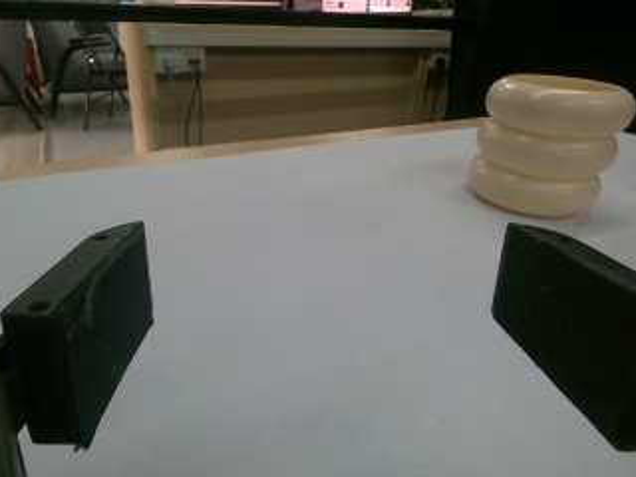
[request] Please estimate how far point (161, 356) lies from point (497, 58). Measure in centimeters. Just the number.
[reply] 149.3
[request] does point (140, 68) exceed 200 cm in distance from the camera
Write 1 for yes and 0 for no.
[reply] 0
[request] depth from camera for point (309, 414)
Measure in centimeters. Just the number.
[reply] 17.4
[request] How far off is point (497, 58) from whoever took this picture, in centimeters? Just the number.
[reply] 139.7
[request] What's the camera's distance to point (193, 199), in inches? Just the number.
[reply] 13.6
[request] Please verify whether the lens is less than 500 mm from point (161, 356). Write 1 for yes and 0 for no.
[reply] 1
